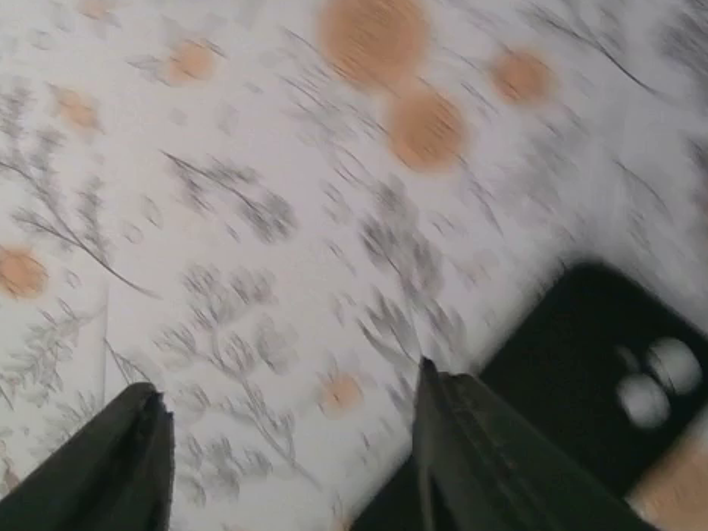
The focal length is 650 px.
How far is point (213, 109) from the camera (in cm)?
23.9
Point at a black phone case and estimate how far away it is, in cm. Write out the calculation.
Position in the image: (578, 345)
Edge pixels: (533, 310), (682, 434)
Span in pixels = √((682 - 533)² + (434 - 310)²) = 194 px
Real span ≈ 7.5 cm
Distance = focal length · real span / span in pixels = 650 · 7.5 / 194 = 25.1 cm
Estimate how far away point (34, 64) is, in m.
0.241
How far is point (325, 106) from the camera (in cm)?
23.7
